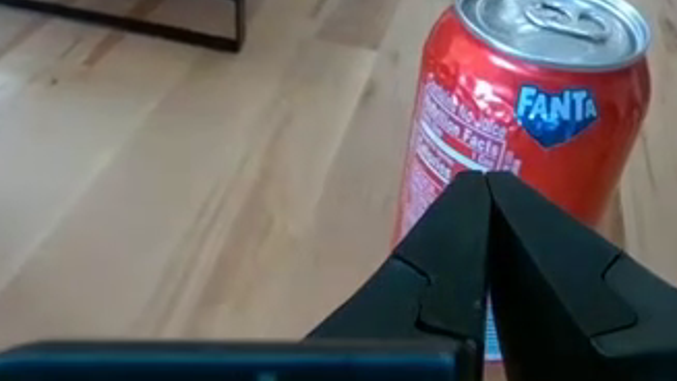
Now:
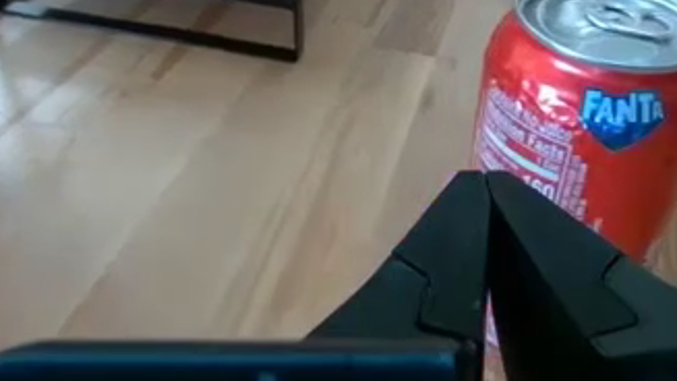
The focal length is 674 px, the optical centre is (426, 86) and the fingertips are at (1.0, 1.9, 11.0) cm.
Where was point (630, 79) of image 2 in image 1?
[565, 77]
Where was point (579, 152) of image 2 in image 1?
[513, 148]
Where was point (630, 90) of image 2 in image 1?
[565, 87]
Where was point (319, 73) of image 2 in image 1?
[260, 64]
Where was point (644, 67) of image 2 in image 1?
[580, 65]
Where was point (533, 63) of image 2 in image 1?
[470, 58]
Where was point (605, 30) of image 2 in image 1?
[543, 27]
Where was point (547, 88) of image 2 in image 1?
[483, 83]
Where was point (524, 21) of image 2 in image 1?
[463, 16]
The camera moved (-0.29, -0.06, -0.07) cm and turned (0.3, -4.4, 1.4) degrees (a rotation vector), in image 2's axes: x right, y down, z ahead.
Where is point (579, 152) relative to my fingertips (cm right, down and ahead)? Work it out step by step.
Match in image 1: (513, 148)
Lens distortion: small
Corrected for the turn = (513, 148) rotated by (-0.3, 4.4, -1.4) degrees = (568, 150)
Disparity in x = 568 - 579 = -11 px
Pixels from centre = 568 - 426 = 142 px
Depth = (focal length × move right - pixels from centre × move ahead) / disparity = (674 × (-0.29) - 142 × (-0.07)) / (-11) = (-195.46 - (-9.94)) / (-11) = -185.52 / (-11) = 16.9 cm
Right of the camera = (x - centre x) × depth / focal length = (579 - 426) × 16.9 / 674 = 3.8 cm
Down from the camera = (y - centre y) × depth / focal length = (152 - 86) × 16.9 / 674 = 1.7 cm
Offset = (right, down, depth) - fingertips = (3.8, 1.7, 16.9) - (1.0, 1.9, 11.0) = (2.8, -0.2, 5.9) cm
Would closing now pinch that exact spot? no
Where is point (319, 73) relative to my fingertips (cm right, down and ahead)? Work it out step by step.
Match in image 1: (260, 64)
Lens distortion: small
Corrected for the turn = (260, 64) rotated by (-0.3, 4.4, -1.4) degrees = (314, 71)
Disparity in x = 314 - 319 = -5 px, too small to triangulate
Depth ≈ 36.8 cm
Right of the camera = (x - centre x) × depth / focal length = (319 - 426) × 36.8 / 674 = -5.8 cm
Down from the camera = (y - centre y) × depth / focal length = (73 - 86) × 36.8 / 674 = -0.7 cm
Offset = (right, down, depth) - fingertips = (-5.8, -0.7, 36.8) - (1.0, 1.9, 11.0) = (-6.8, -2.6, 25.8) cm
Would closing now pinch that exact spot? no
